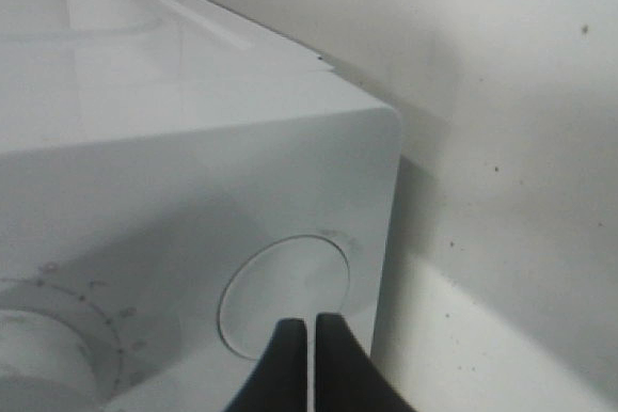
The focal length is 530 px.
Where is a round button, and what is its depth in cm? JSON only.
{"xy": [297, 278], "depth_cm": 12.6}
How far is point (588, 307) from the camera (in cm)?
10.6
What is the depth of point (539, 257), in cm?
11.5
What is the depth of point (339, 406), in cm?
7.9
